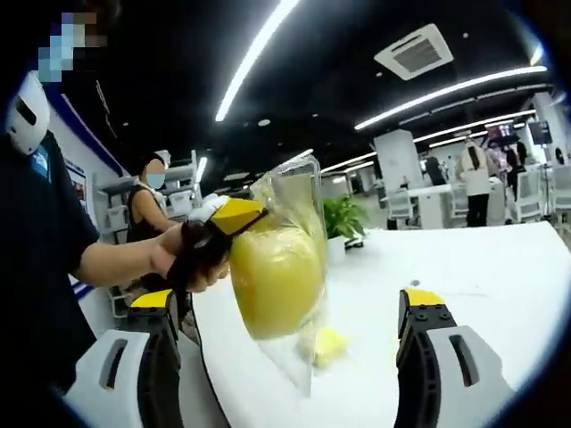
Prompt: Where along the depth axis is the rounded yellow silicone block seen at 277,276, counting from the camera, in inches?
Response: 3.8

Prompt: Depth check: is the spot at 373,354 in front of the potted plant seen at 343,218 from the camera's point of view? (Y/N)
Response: Y.

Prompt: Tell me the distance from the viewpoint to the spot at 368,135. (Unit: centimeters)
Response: 485.1

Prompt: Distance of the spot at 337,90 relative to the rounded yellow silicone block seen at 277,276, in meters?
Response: 3.528

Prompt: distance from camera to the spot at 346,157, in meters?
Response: 5.371

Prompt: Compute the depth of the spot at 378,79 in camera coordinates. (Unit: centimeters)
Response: 236.6

